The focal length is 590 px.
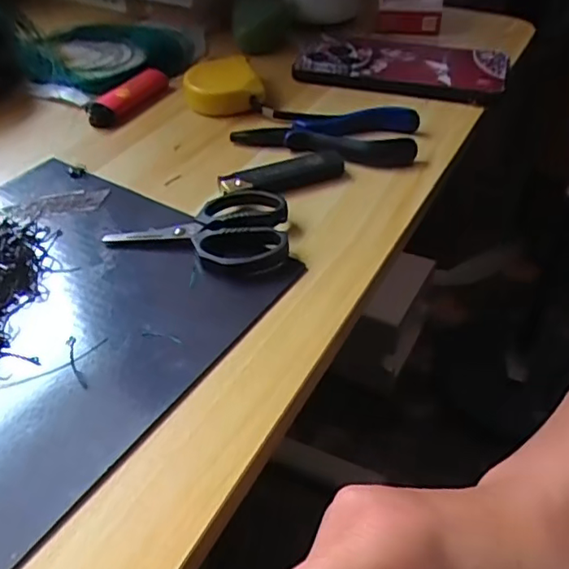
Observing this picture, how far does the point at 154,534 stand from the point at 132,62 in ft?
1.335

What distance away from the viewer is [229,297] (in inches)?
11.62

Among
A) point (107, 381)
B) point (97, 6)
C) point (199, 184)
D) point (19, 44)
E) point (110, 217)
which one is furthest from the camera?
point (97, 6)

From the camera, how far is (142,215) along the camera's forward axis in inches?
13.46

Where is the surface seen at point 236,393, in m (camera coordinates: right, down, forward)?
(-0.020, 0.047, 0.253)

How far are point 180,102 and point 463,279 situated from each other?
121.1 cm

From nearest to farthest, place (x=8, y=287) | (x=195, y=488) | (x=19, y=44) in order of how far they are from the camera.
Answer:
(x=195, y=488) < (x=8, y=287) < (x=19, y=44)

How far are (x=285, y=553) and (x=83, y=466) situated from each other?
929mm

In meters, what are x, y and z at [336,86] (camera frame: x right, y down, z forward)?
(0.042, -0.157, 0.469)

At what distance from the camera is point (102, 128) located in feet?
1.371

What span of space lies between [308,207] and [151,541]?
8.03 inches

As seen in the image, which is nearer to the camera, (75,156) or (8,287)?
(8,287)

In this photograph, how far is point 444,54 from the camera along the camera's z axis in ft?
1.587

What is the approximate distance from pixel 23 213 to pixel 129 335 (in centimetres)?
12.6

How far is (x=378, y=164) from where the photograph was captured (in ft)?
1.259

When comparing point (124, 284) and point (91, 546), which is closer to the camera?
point (91, 546)

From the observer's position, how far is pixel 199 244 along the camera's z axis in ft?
1.023

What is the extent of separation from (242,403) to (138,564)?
2.91 inches

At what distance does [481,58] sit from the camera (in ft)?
1.570

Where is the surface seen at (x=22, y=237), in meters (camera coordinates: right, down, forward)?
(-0.138, -0.025, 0.310)

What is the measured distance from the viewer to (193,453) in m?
0.232

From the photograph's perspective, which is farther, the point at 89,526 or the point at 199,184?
the point at 199,184

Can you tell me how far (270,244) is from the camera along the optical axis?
316mm
